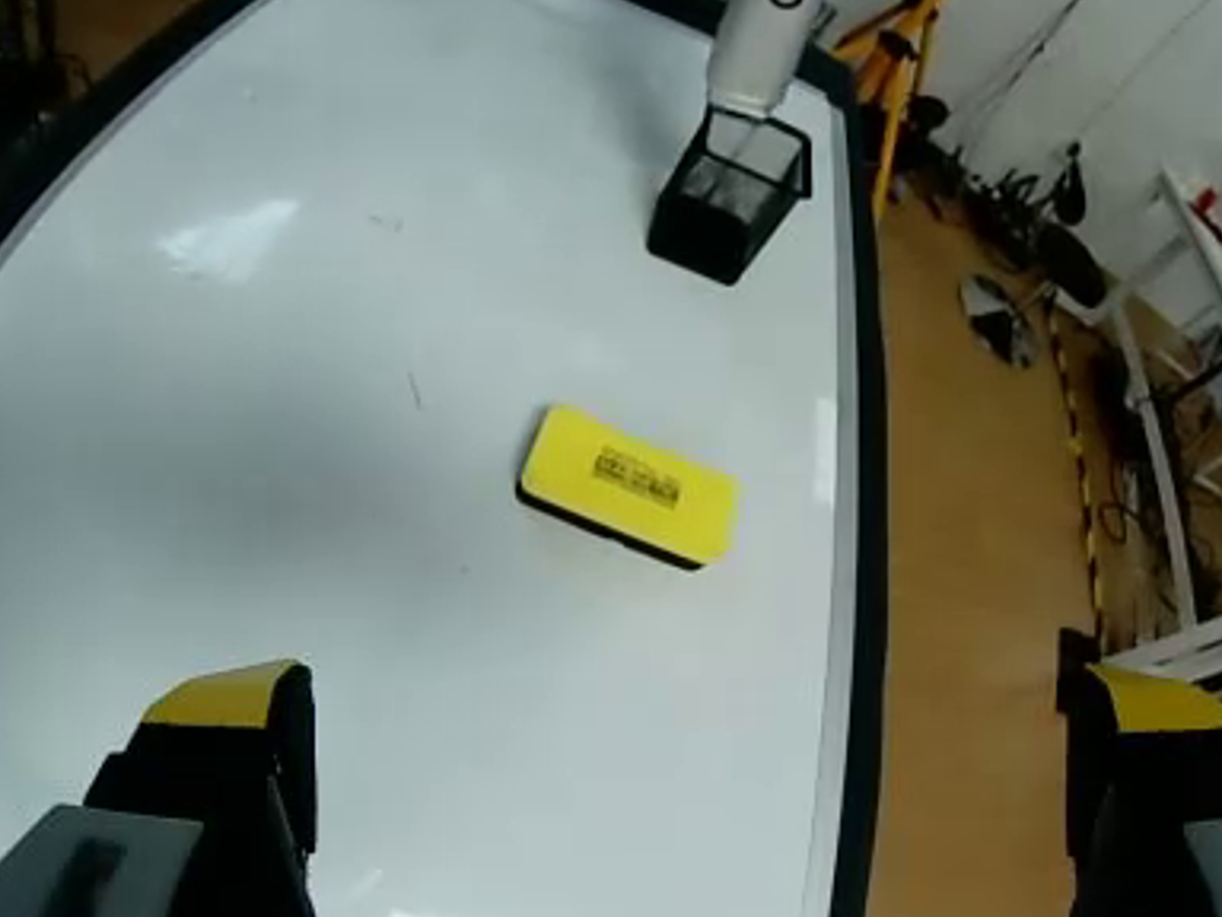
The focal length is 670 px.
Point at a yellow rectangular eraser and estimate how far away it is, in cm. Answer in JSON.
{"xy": [593, 476], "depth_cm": 32.9}
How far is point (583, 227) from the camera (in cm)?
44.9
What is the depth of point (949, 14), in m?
2.078
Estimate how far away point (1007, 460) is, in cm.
178.1
